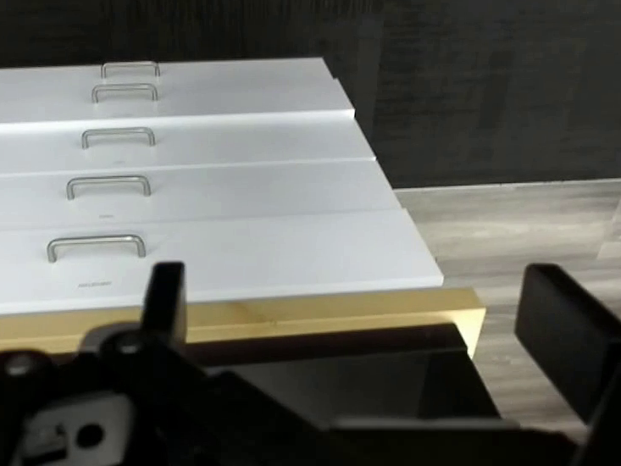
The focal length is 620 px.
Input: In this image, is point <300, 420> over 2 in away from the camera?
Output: yes
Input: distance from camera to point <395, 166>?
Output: I'd estimate 166.6 cm.
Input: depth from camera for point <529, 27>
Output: Roughly 151.9 cm from the viewpoint.
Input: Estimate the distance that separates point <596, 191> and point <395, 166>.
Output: approx 60.2 cm
